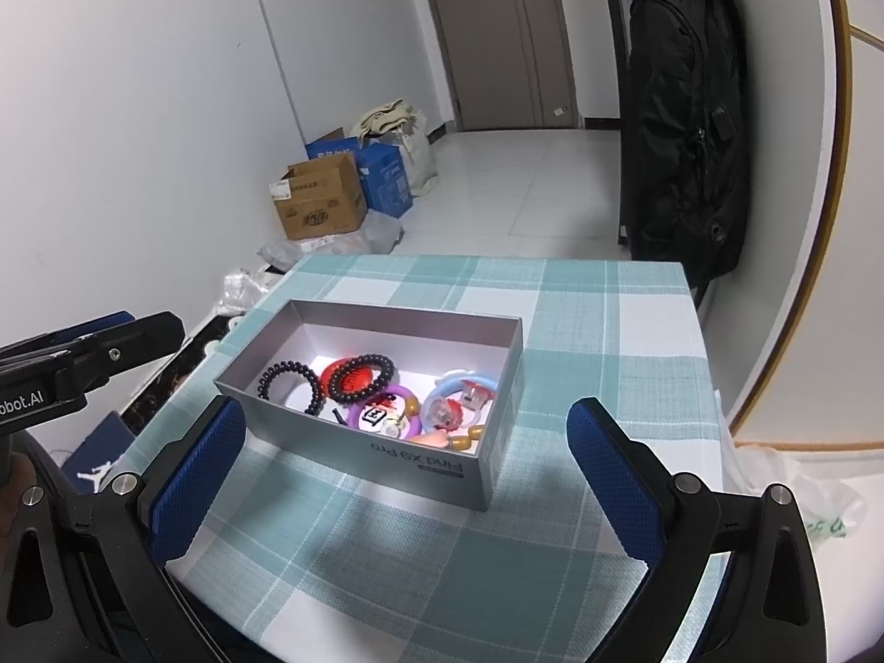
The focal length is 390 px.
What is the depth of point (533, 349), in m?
0.28
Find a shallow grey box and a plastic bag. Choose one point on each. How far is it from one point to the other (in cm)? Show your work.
Shallow grey box: at (427, 344), depth ≈ 26.3 cm
Plastic bag: at (379, 234), depth ≈ 127.4 cm
Offset in the image plane ≈ 24.2 cm
Depth offset = 127.4 − 26.3 = 101.1 cm
Straight-line distance = √(offset in the image plane² + depth offset²) = √(24.2² + 101.1²) = 104.0 cm
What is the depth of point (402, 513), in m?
0.19
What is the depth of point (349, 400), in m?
0.25
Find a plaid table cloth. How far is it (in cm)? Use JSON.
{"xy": [337, 570], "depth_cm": 16.8}
